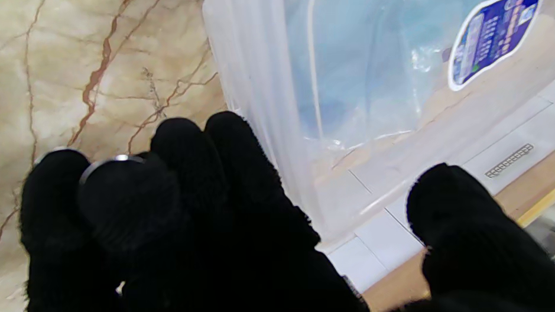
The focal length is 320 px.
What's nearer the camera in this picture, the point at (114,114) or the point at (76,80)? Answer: the point at (76,80)
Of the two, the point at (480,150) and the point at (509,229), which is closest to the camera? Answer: the point at (509,229)
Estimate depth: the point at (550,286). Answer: 7.2 cm
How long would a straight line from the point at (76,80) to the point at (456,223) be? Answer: 17.4 cm
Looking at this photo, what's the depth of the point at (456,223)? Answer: 8.9 cm
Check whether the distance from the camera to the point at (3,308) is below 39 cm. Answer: yes
